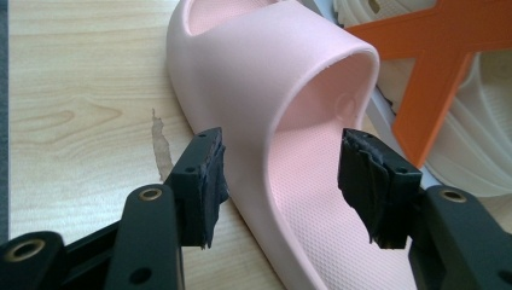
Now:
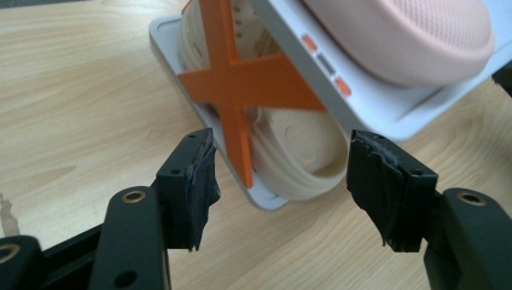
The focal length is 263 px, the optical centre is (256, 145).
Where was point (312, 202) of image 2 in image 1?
hidden
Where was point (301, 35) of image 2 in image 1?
out of view
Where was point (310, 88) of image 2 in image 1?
out of view
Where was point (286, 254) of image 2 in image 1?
hidden
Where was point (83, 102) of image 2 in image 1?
hidden
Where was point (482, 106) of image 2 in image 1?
out of view
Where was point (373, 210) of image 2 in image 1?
on the gripper
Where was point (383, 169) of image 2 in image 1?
on the gripper
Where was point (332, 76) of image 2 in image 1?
out of view
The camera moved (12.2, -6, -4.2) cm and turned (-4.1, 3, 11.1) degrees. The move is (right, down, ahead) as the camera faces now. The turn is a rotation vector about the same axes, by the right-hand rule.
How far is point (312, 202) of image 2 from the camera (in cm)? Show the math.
In image 1: hidden, so can't triangulate
Depth ≈ 28.1 cm
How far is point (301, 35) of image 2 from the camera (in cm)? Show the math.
In image 1: out of view, so can't triangulate
Depth ≈ 12.2 cm
